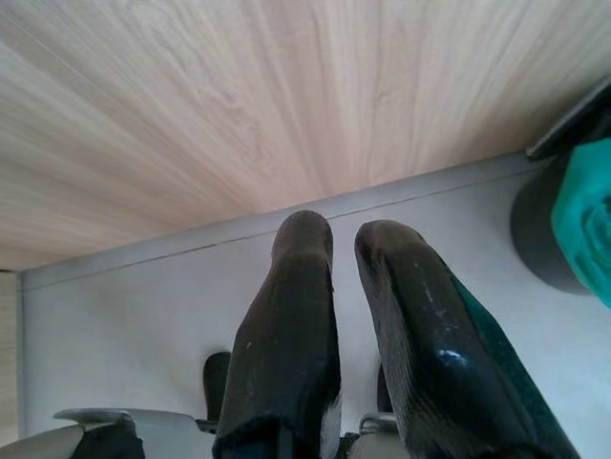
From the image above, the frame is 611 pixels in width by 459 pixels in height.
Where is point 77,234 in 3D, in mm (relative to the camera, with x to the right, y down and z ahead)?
(-387, 24, 647)

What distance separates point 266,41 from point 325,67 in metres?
0.058

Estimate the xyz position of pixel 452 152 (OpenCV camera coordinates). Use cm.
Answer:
(21.3, -9.9, 56.2)

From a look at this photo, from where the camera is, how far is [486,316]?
0.207ft

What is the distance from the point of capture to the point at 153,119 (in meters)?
0.333

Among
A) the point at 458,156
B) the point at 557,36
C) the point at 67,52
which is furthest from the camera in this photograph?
the point at 458,156

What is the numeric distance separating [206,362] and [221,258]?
182 mm

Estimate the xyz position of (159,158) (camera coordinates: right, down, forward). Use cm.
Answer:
(-15.5, -6.6, 40.7)

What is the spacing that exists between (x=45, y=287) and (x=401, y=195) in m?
0.735

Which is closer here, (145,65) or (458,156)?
(145,65)

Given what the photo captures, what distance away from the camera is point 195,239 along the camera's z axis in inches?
28.47

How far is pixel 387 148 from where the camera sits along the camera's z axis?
497 mm

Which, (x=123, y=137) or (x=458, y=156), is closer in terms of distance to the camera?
(x=123, y=137)

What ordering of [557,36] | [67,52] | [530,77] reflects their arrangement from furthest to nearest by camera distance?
[530,77] > [557,36] > [67,52]

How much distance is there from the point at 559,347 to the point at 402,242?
2.176 ft

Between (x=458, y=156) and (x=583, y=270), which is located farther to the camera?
(x=458, y=156)

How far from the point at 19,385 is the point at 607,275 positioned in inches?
36.98

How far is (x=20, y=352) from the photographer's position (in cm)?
73.7

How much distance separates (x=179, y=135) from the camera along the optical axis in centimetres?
36.7

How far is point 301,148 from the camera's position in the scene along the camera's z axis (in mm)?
449

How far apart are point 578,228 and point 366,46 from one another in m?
0.313

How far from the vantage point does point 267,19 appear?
0.814 feet

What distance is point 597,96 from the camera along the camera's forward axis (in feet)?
1.477
